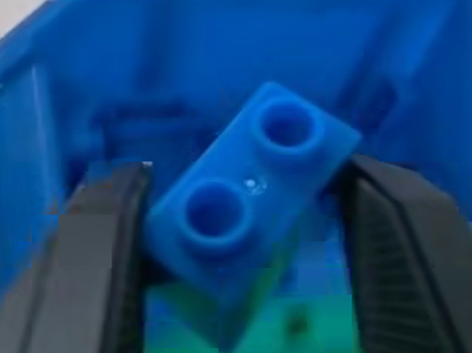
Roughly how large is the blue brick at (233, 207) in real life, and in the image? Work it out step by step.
True span: about 3.1 cm
Endpoints: (182, 279), (309, 104)
Apparent span = sqrt((309 - 182)^2 + (279 - 104)^2) = 216 px
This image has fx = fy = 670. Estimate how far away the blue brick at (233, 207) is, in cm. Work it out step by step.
Depth = focal length * true span / apparent span = 670 * 3.1 / 216 = 9.6 cm
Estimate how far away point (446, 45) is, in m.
0.248
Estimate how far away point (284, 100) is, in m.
0.095
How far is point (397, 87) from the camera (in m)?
0.259
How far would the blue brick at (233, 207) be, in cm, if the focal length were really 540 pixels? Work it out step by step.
Depth = focal length * true span / apparent span = 540 * 3.1 / 216 = 7.8 cm
